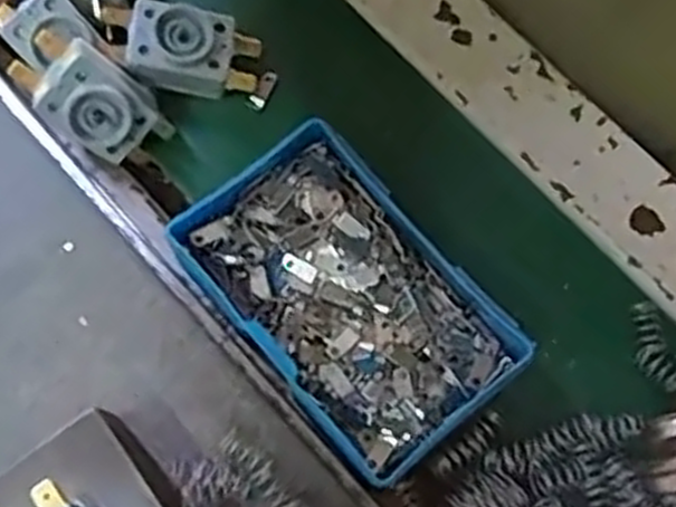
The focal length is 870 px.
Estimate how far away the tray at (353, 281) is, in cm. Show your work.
Opposite edges: (236, 176), (459, 429)
Real size ≈ 11.8 cm
Size in the image = sqrt((459 - 236)^2 + (429 - 176)^2) = 337 px
Distance = focal length * real size / size in the image = 870 * 11.8 / 337 = 30.5 cm
